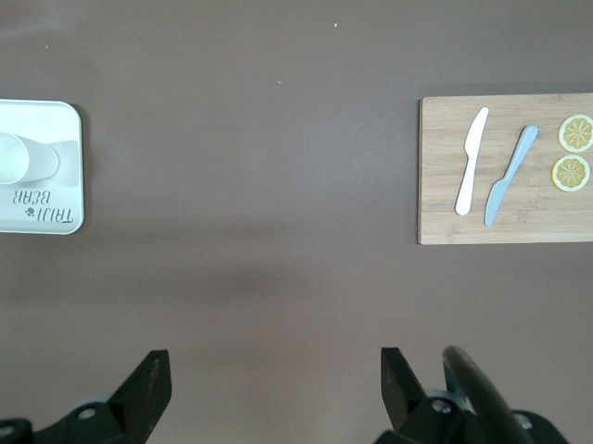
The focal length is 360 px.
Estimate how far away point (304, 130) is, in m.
0.588
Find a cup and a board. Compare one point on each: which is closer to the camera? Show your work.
Cup: pixel (28, 161), depth ≈ 51.9 cm
Board: pixel (536, 212), depth ≈ 58.2 cm
Depths: 51.9 < 58.2
Closer: cup
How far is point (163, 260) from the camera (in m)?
0.616
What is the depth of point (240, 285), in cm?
61.8
